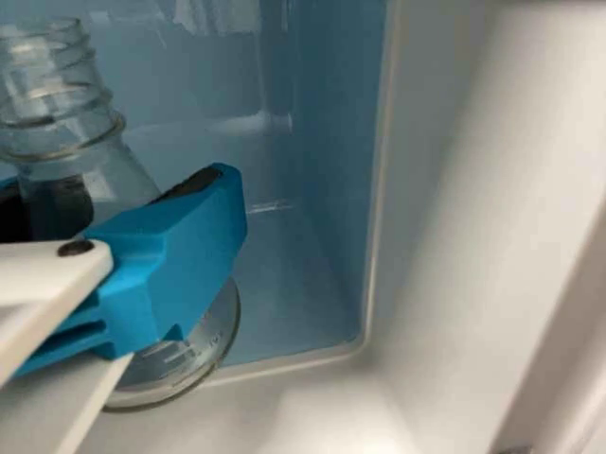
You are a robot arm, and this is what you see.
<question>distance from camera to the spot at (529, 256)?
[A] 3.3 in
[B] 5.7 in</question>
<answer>A</answer>
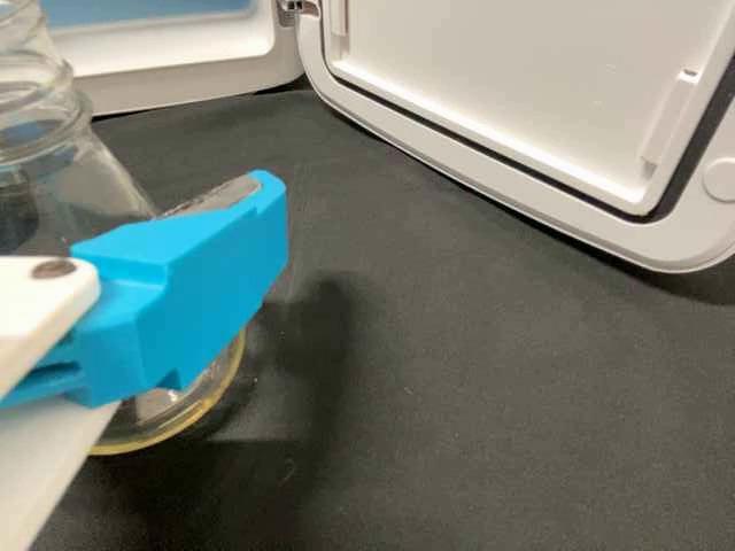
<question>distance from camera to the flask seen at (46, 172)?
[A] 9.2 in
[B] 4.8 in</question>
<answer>B</answer>
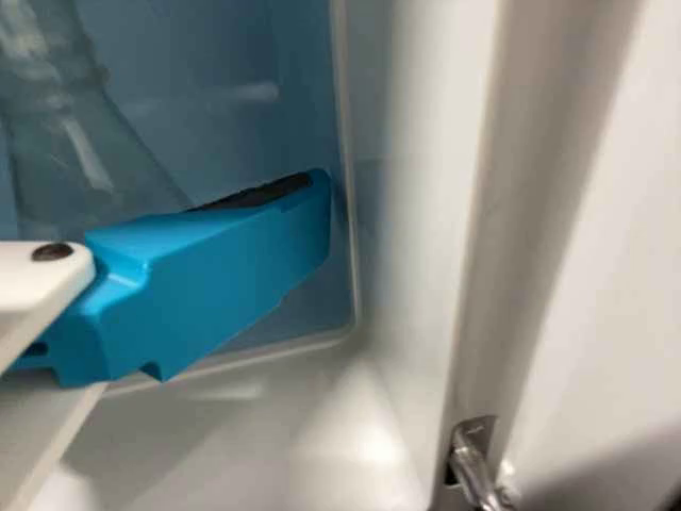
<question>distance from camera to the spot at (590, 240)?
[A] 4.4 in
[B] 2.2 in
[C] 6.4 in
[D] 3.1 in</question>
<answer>D</answer>
